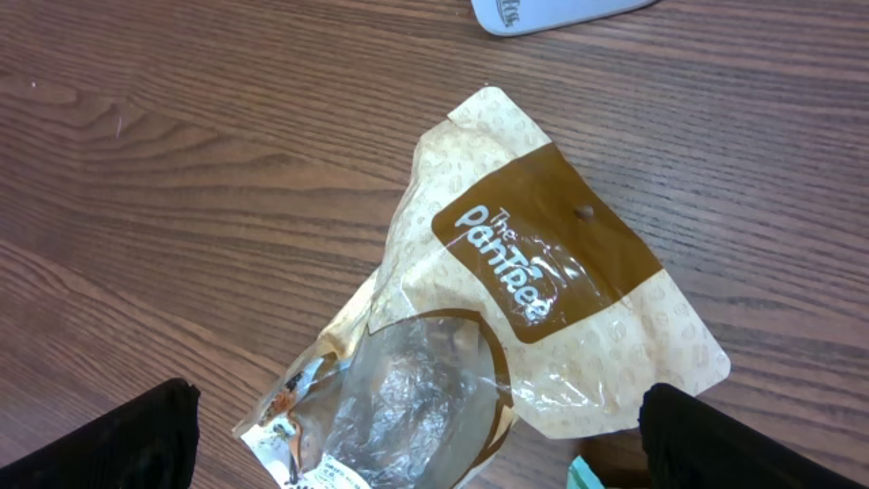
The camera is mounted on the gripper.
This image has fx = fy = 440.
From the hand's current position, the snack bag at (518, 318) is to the right.
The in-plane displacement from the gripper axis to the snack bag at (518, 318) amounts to 3.4cm right and 2.8cm down.
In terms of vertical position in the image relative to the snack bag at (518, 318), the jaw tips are further down.
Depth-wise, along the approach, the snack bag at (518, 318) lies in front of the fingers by 7.4cm.
